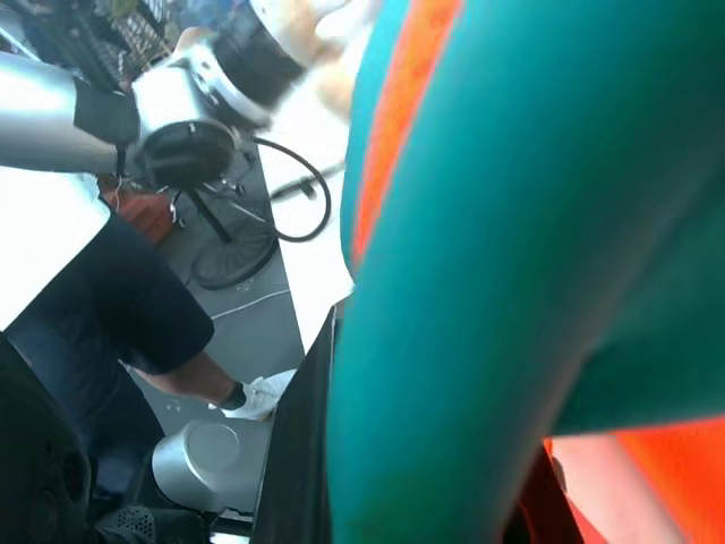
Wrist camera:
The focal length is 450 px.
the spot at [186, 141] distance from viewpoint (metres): 0.303
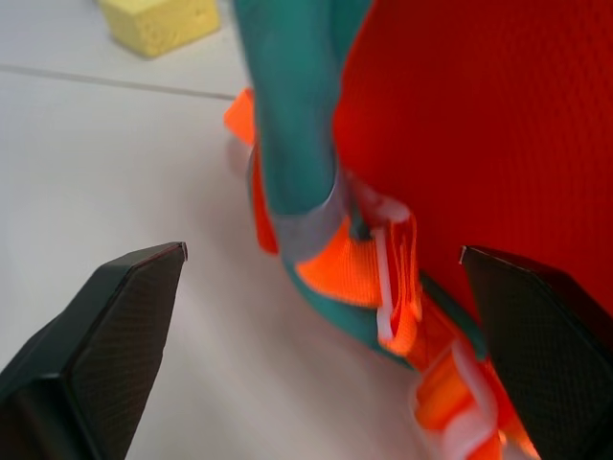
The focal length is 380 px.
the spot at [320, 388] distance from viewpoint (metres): 0.151
